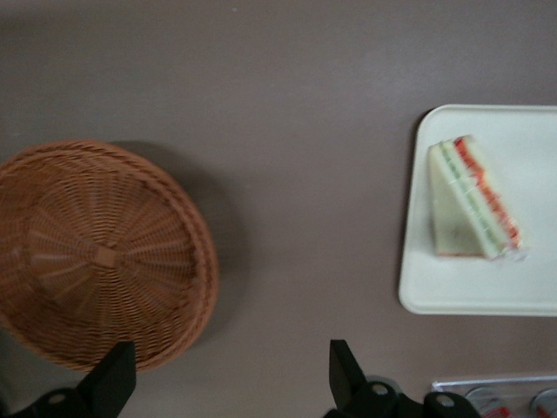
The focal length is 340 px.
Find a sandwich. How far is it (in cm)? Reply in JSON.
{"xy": [474, 200], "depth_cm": 35.0}
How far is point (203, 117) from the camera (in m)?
0.396
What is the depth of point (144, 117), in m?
0.396
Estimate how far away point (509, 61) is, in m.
0.376
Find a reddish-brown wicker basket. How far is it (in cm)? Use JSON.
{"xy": [95, 252], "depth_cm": 42.6}
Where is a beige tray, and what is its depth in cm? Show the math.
Position in the image: (487, 291)
Endpoints: (477, 314), (481, 105)
Apparent span = sqrt((481 - 477)^2 + (314 - 105)^2) = 209 px
Real span ≈ 26.7 cm
Distance from the camera = focal length * real span / apparent span = 340 * 26.7 / 209 = 43.4 cm
